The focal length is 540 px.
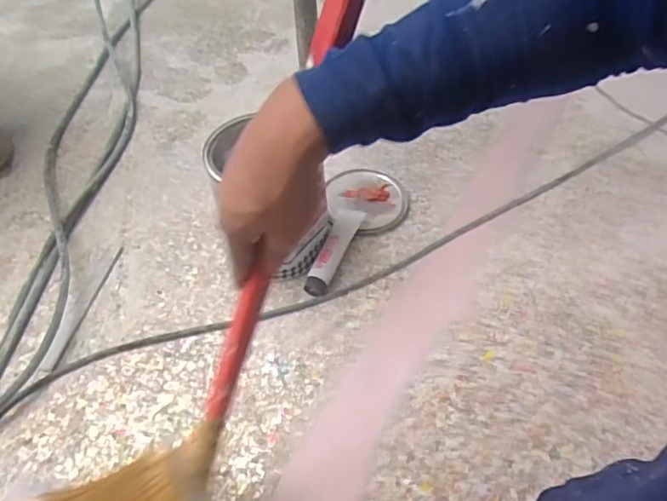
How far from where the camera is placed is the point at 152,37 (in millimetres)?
1381

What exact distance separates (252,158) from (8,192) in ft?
2.902

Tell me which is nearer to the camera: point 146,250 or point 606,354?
point 606,354

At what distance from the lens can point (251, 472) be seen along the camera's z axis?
66.7 cm

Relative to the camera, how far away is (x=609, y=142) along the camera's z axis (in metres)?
1.061

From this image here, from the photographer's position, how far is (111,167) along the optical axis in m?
1.045

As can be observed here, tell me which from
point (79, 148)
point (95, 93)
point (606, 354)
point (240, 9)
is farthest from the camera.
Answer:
point (240, 9)

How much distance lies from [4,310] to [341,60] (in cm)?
76.1

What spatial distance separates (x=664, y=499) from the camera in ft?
1.101

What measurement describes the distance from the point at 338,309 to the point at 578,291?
0.373m

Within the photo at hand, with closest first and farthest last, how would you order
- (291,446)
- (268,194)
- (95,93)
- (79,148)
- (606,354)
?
1. (268,194)
2. (291,446)
3. (606,354)
4. (79,148)
5. (95,93)

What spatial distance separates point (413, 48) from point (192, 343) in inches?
23.37

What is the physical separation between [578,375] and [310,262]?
0.421 meters

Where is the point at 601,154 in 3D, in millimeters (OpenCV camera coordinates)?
(534, -190, 1064)

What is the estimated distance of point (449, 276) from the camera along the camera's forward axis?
850 millimetres

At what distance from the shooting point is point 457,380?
736 mm

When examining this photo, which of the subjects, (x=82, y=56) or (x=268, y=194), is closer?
(x=268, y=194)

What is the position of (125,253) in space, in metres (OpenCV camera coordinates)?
(-0.350, 0.005, 0.901)

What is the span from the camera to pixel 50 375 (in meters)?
0.755

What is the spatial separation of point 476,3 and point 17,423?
748 millimetres

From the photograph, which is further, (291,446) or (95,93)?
(95,93)

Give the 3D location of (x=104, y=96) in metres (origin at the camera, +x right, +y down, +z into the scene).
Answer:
(-0.508, -0.341, 1.187)

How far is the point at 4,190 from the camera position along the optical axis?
1.014m
